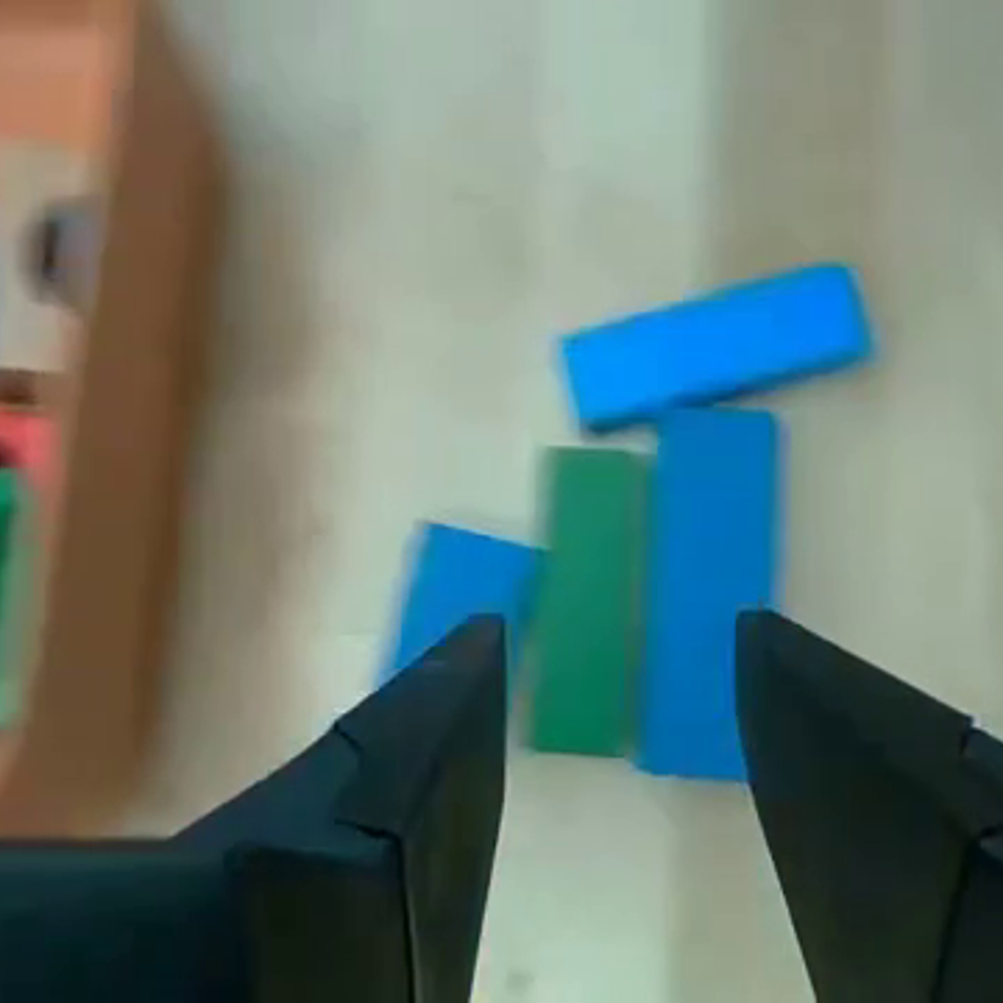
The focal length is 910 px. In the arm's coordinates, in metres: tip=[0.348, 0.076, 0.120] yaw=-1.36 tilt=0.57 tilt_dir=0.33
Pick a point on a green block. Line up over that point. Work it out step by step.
Green block: at (586, 600)
Going straight down, the gripper lands at: (622, 686)
Gap right in the image ~ -0.009 m
Gap up in the image ~ 0.021 m
Image right, in the arm's axes = (cos(yaw), sin(yaw)) = (cos(-1.36), sin(-1.36)) = (0.209, -0.978)
Image up, in the arm's axes = (-sin(yaw), cos(yaw)) = (0.978, 0.209)
Move = gap right * image right + gap up * image up = -0.009 * (0.209, -0.978) + 0.021 * (0.978, 0.209) = (0.019, 0.013) m
Target = tip + move = (0.348, 0.076) + (0.019, 0.013) = (0.367, 0.089) m
Distance to move = sqrt(0.019**2 + 0.013**2) = 0.023 m
Lined up before moving (within 0.02 m)? 0.023 >= 0.02, so no
